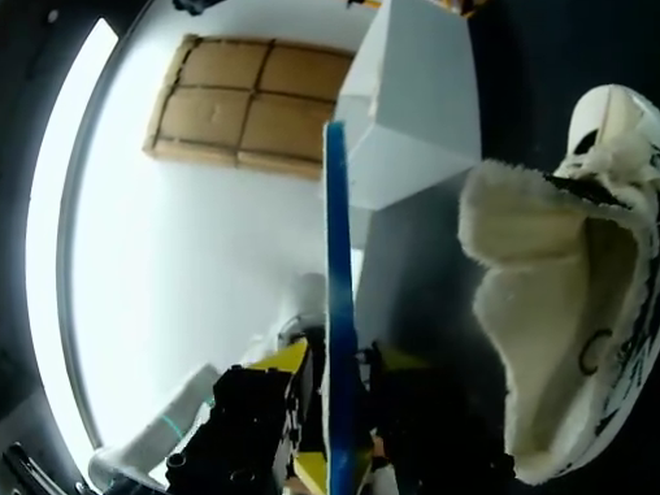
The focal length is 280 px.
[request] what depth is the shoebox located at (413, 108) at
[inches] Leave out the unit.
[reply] 10.5
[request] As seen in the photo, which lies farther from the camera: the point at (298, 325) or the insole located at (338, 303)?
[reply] point at (298, 325)
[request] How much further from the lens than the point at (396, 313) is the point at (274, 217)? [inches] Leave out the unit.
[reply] 39.6
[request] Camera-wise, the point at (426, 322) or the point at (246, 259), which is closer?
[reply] point at (426, 322)
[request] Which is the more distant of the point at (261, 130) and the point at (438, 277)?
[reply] point at (261, 130)
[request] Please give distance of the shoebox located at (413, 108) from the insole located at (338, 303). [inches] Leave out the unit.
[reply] 10.2
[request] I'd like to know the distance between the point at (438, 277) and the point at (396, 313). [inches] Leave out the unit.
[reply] 5.1
